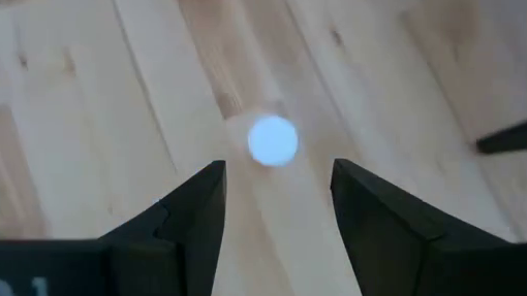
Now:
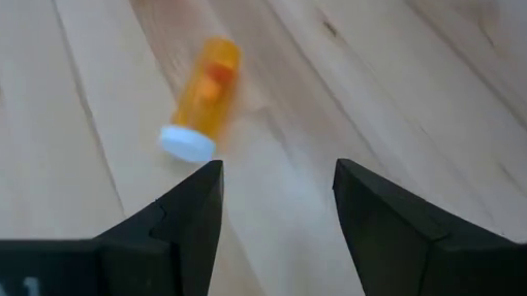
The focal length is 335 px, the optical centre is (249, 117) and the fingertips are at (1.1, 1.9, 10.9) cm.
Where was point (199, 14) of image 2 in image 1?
[231, 10]
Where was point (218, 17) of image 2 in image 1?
[247, 15]
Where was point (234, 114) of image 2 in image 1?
[254, 103]
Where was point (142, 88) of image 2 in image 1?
[185, 72]
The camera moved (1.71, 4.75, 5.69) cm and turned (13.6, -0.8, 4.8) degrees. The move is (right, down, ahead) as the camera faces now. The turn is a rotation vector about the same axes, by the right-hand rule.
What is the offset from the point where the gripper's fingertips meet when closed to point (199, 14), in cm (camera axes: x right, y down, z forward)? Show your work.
Same point in image 1: (231, 10)
Lens distortion: small
Without the rotation = (231, 10) rotated by (-13.6, 0.8, -4.8) degrees = (231, 94)
Shift in y = 94 - 14 = 80 px
Pixels from centre = 94 - 117 = -23 px
Depth = (focal length · move down - pixels from centre · move ahead) / shift = (335 · 4.75 - (-23) · 5.69) / 80 = (1591.25 - (-130.87)) / 80 = 1722.12 / 80 = 21.5 cm
Right of the camera = (x - centre x) · depth / focal length = (199 - 249) · 21.5 / 335 = -3.2 cm
Down from the camera = (y - centre y) · depth / focal length = (14 - 117) · 21.5 / 335 = -6.6 cm
Offset = (right, down, depth) - fingertips = (-3.2, -6.6, 21.5) - (1.1, 1.9, 10.9) = (-4.3, -8.5, 10.6) cm
Would closing now pinch that exact spot? no
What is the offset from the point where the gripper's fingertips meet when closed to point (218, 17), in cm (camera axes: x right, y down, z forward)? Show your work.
Same point in image 1: (247, 15)
Lens distortion: small
Without the rotation = (247, 15) rotated by (-13.6, 0.8, -4.8) degrees = (247, 98)
Shift in y = 98 - 17 = 81 px
Pixels from centre = 98 - 117 = -19 px
Depth = (focal length · move down - pixels from centre · move ahead) / shift = (335 · 4.75 - (-19) · 5.69) / 81 = (1591.25 - (-108.11)) / 81 = 1699.36 / 81 = 21.0 cm
Right of the camera = (x - centre x) · depth / focal length = (218 - 249) · 21.0 / 335 = -1.9 cm
Down from the camera = (y - centre y) · depth / focal length = (17 - 117) · 21.0 / 335 = -6.3 cm
Offset = (right, down, depth) - fingertips = (-1.9, -6.3, 21.0) - (1.1, 1.9, 10.9) = (-3.0, -8.2, 10.1) cm
Would closing now pinch that exact spot? no
